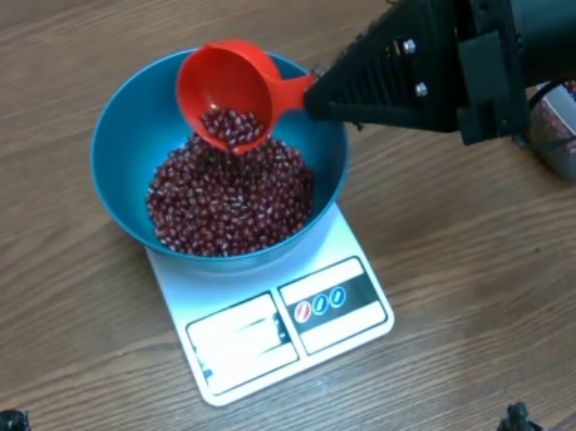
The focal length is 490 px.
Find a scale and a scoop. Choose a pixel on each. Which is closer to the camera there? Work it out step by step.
Scale: at (283, 335), depth ≈ 35.2 cm
Scoop: at (225, 97), depth ≈ 29.4 cm
Depths: 29.4 < 35.2
Answer: scoop
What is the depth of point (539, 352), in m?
0.366
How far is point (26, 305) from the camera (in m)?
0.377
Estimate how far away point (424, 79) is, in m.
0.226
